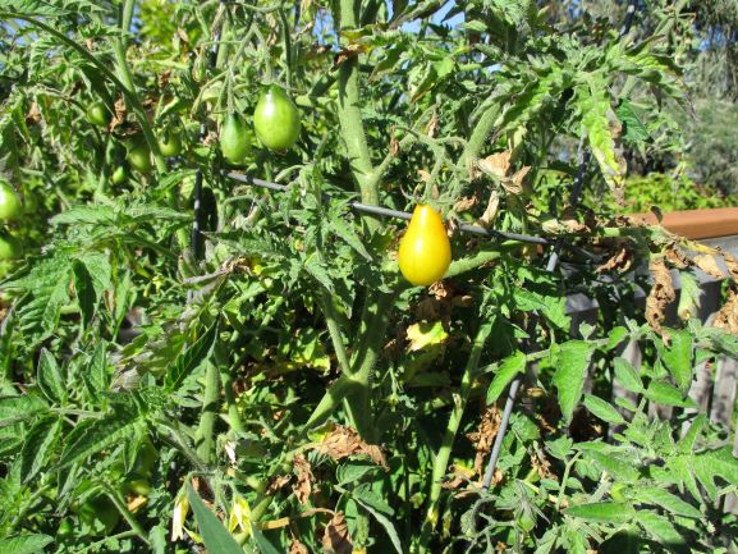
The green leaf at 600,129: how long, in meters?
My estimate is 0.068 m.

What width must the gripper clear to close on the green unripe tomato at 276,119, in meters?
About 0.029 m across.

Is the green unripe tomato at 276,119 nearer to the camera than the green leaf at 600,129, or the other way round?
Going with the green leaf.

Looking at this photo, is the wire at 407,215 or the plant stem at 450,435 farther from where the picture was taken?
The more distant is the plant stem.

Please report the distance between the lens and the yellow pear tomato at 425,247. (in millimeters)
582 mm.

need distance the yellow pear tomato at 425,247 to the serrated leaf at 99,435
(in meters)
Roughly 0.208 m.

